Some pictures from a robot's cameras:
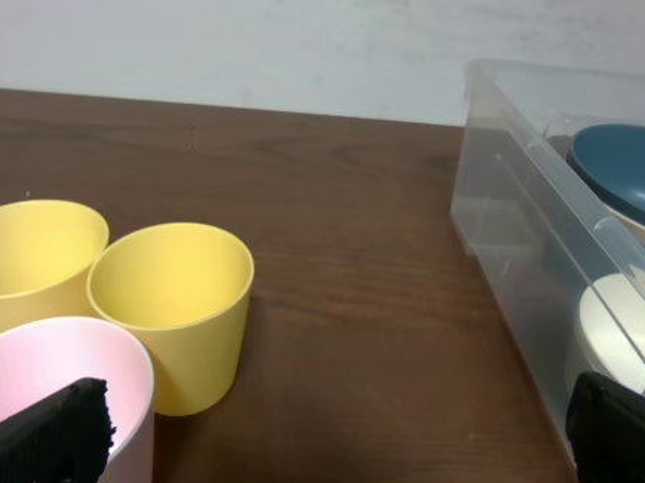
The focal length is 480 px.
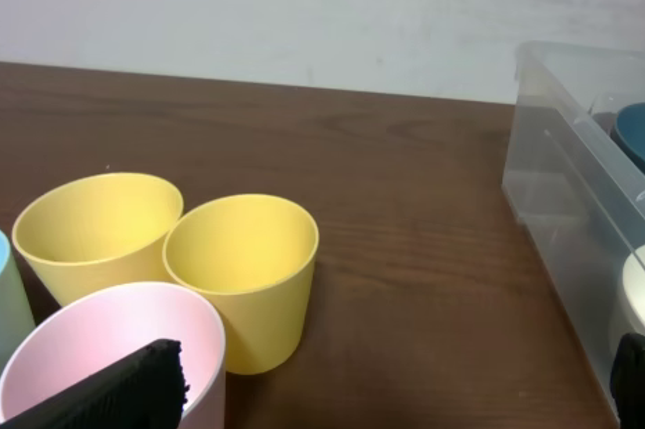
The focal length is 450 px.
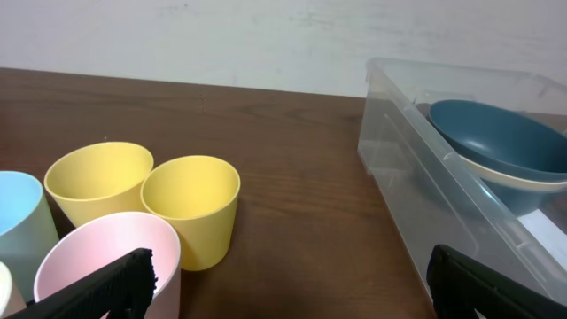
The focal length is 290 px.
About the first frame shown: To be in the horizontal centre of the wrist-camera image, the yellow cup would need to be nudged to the right.
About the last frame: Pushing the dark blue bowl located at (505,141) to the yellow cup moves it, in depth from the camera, closer
